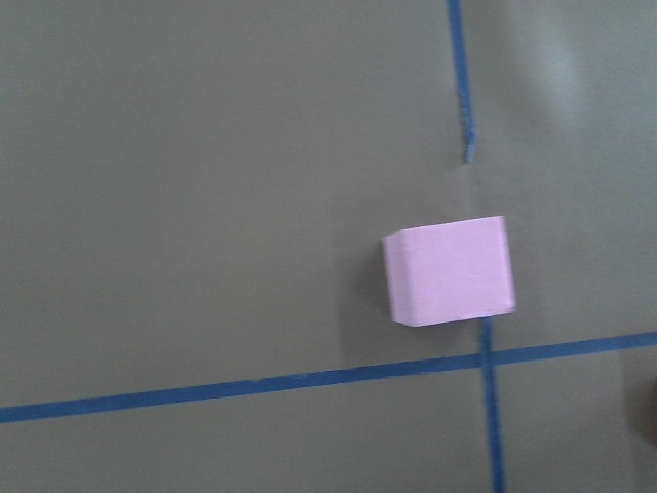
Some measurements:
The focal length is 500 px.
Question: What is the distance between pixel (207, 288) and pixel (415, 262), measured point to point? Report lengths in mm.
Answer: 156mm

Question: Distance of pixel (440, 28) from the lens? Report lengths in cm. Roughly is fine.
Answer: 39cm

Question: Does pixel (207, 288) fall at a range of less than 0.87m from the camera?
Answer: yes

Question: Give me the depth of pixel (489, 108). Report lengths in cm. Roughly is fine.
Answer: 39cm

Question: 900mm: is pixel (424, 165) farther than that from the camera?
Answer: no

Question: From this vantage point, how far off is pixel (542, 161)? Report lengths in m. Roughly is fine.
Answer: 0.39m

